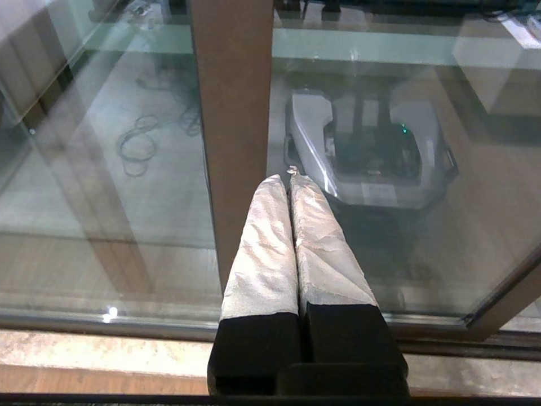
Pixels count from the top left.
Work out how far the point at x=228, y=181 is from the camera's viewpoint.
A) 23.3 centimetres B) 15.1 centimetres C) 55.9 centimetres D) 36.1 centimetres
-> A
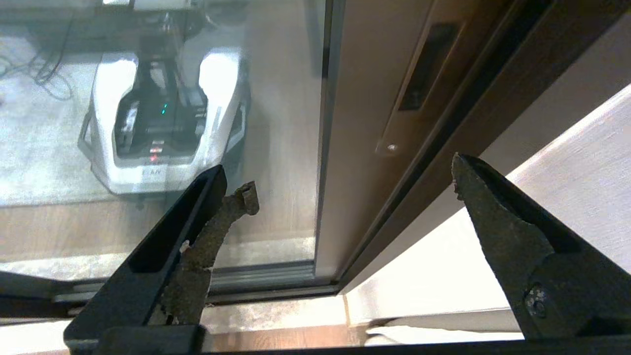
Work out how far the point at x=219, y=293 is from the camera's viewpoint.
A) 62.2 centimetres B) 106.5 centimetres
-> B
